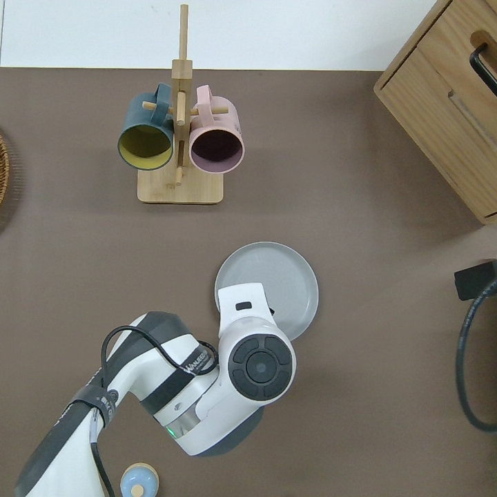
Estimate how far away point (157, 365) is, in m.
0.53
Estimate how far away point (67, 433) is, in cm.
44.1
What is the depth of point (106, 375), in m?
0.49
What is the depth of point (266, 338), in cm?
50.6
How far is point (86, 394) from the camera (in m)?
0.48
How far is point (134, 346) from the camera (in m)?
0.53
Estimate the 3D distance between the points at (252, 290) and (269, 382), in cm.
18.0
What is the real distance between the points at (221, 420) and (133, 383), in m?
0.10
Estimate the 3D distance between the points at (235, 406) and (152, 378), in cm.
9.6
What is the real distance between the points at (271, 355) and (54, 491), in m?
0.24
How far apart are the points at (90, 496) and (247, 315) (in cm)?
30.7
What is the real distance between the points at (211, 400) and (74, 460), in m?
0.15
